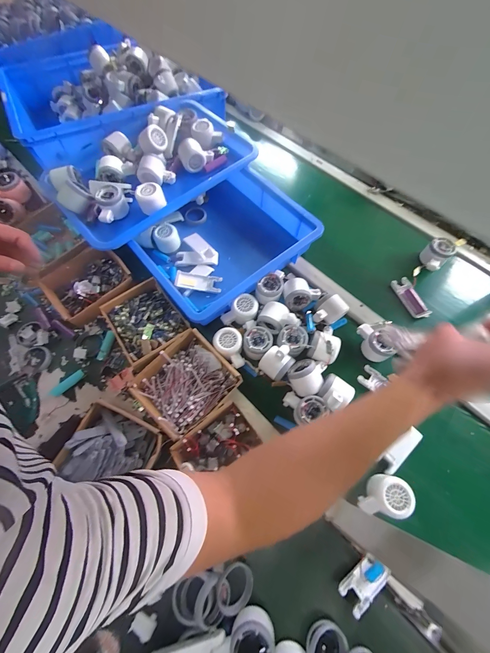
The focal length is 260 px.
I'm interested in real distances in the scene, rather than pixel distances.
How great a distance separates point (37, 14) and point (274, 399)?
1572mm

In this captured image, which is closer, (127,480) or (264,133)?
(127,480)

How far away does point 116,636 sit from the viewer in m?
0.38

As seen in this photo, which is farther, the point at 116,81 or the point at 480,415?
the point at 116,81

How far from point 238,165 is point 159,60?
0.48 metres

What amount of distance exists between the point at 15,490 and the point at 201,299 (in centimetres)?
49.3

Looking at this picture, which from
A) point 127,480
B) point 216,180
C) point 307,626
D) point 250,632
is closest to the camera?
point 127,480

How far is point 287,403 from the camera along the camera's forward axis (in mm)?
500

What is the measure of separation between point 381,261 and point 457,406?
1.221 feet

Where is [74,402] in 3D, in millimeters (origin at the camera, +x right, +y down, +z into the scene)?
(-342, 153, 527)

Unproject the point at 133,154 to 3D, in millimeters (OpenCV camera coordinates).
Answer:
(-289, -446, 680)

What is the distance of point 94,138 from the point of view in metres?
0.73

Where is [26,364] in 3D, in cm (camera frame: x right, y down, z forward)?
(-46.0, 8.0, 55.3)

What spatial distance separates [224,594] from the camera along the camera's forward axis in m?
0.39

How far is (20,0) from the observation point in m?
0.96

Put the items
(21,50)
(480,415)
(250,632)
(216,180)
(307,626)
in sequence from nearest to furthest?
(250,632), (307,626), (480,415), (216,180), (21,50)

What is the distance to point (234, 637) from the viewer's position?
1.111 ft

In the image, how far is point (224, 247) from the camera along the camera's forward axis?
0.69m

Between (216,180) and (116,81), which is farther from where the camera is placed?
(116,81)

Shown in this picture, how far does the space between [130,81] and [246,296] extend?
79.7cm

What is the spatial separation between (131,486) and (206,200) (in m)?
0.72

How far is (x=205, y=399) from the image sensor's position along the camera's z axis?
490 millimetres

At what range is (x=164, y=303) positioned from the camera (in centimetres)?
56.9
